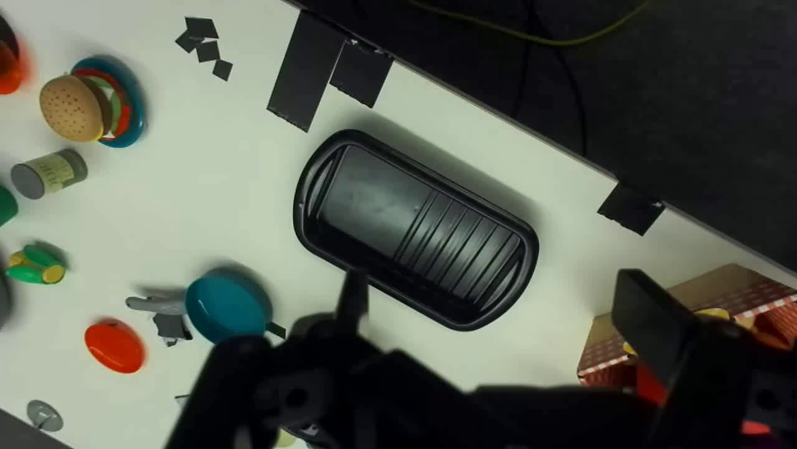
Measure the black grill pan for me, longest side.
Maybe 25.8 cm.

How long would a straight line from the toy burger seen at (81, 105) to the black grill pan seen at (413, 228) be?
They're about 35.8 cm apart.

